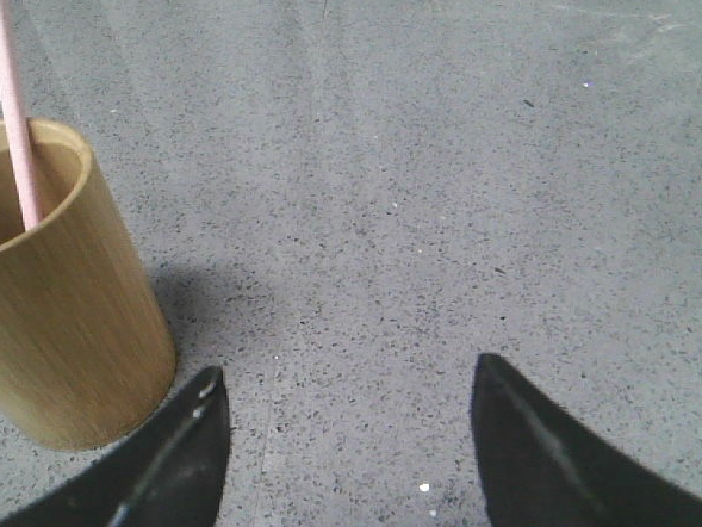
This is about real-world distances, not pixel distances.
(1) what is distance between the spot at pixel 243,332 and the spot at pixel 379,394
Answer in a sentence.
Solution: Taking depth into account, the spot at pixel 243,332 and the spot at pixel 379,394 are 8.0 cm apart.
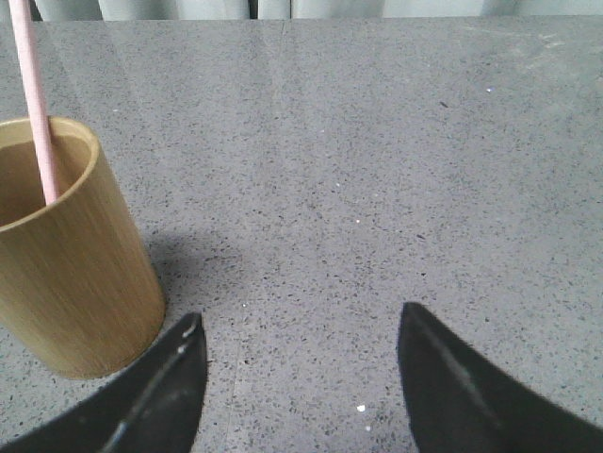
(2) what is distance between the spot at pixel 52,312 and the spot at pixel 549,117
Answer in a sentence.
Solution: Taking depth into account, the spot at pixel 52,312 and the spot at pixel 549,117 are 42.7 cm apart.
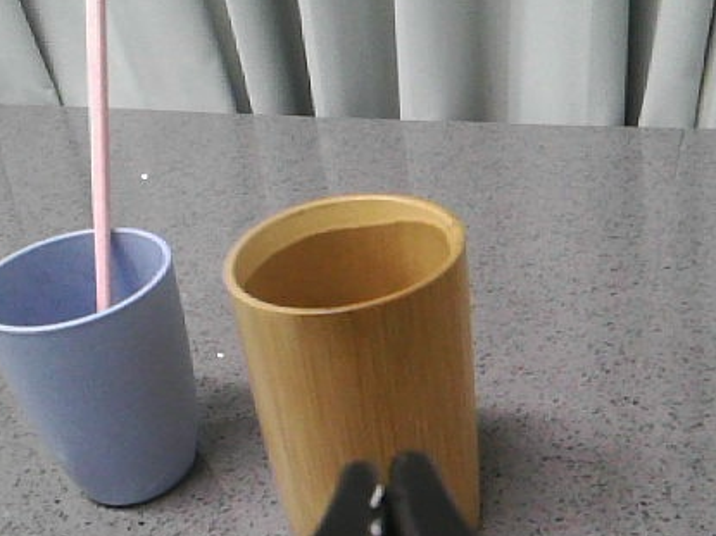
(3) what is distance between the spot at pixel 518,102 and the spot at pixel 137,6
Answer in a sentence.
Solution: Taking depth into account, the spot at pixel 518,102 and the spot at pixel 137,6 are 34.8 cm apart.
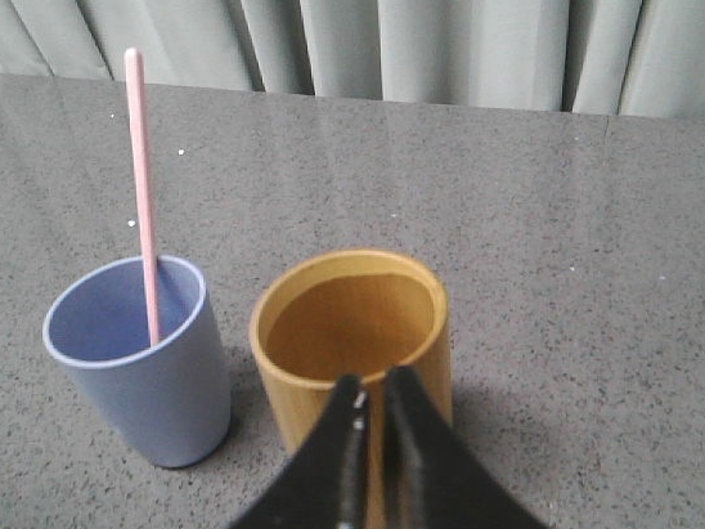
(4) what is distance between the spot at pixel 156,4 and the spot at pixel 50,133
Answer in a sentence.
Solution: Taking depth into account, the spot at pixel 156,4 and the spot at pixel 50,133 are 18.4 cm apart.
